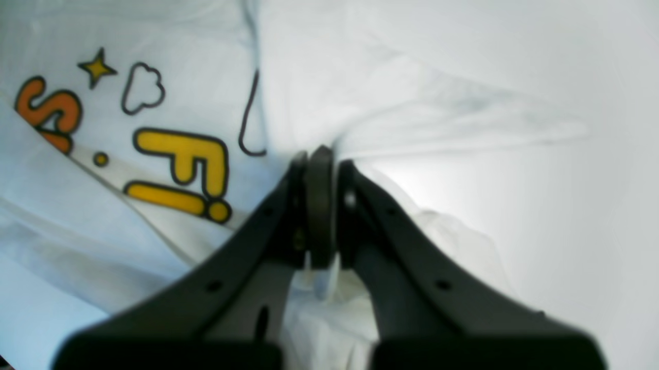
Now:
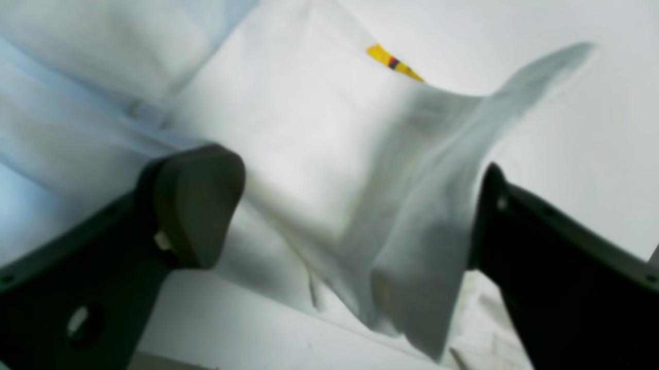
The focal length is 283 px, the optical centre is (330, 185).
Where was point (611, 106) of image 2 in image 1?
[634, 236]
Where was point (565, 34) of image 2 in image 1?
[548, 187]
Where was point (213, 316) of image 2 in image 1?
out of view
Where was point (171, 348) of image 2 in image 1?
out of view
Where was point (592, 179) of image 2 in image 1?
[648, 313]
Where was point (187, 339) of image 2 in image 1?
out of view
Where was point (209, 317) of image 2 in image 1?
out of view
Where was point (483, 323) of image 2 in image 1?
out of view
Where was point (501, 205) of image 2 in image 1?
on the gripper
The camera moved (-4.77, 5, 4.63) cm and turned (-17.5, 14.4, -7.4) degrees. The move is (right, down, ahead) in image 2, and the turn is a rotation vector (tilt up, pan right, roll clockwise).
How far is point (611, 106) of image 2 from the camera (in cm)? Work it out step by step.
Match in image 1: (634, 236)
Lens distortion: too large to triangulate
Estimated depth ≈ 20.3 cm
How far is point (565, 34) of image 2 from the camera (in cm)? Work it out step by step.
Match in image 1: (548, 187)
Lens distortion: small
Corrected for the turn = (548, 187) rotated by (17.5, -14.4, 7.4) degrees = (459, 125)
Disparity in x = 459 − 565 = -106 px
Pixels from centre = 459 − 330 = 129 px
Depth = (focal length × move right − pixels from centre × move ahead) ÷ disparity = (283 × (-4.77) − 129 × 4.63) ÷ (-106) = (-1349.91 − 597.27) ÷ (-106) = -1947.18 ÷ (-106) = 18.4 cm
